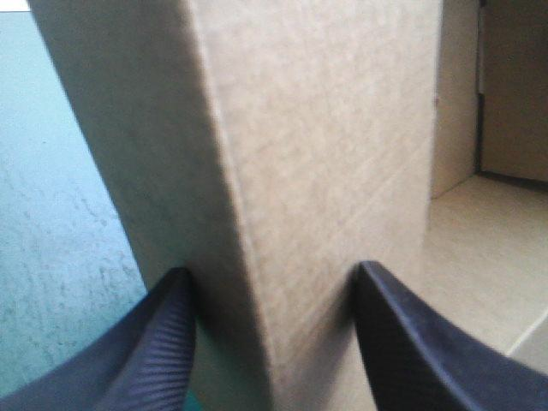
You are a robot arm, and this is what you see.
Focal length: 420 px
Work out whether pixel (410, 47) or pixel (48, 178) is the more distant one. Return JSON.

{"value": "pixel (48, 178)"}

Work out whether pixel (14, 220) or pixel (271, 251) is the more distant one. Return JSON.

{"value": "pixel (14, 220)"}

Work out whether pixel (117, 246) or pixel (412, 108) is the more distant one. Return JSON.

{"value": "pixel (117, 246)"}

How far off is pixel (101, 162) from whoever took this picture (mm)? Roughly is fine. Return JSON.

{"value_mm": 136}

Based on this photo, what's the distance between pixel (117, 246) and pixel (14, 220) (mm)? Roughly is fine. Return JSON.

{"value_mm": 89}

